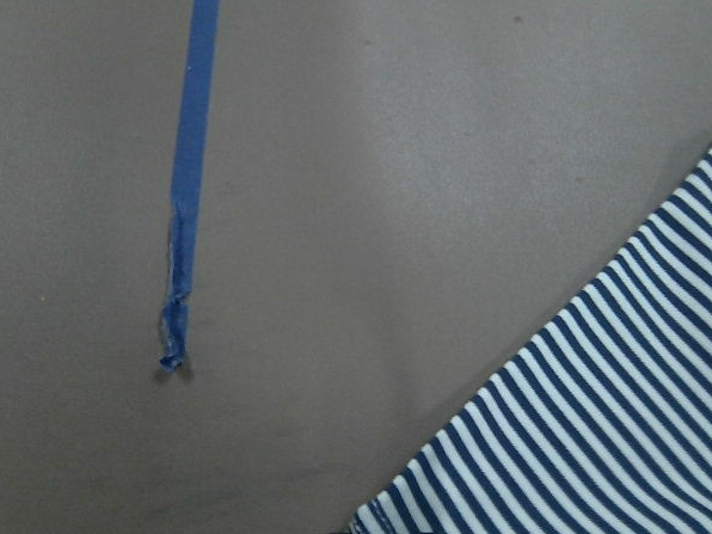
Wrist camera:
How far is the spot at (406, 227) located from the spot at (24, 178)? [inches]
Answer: Close to 5.1 inches.
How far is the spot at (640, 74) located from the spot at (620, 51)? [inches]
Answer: Close to 0.5 inches.
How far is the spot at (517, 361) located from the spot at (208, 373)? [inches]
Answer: Close to 3.8 inches.
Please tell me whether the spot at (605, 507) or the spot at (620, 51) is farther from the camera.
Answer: The spot at (620, 51) is the farther one.
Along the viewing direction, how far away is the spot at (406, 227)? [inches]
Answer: Its depth is about 7.4 inches.
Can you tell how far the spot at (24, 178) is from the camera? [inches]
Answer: 7.3 inches or so.
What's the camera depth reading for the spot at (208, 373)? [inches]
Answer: It's 6.7 inches away.
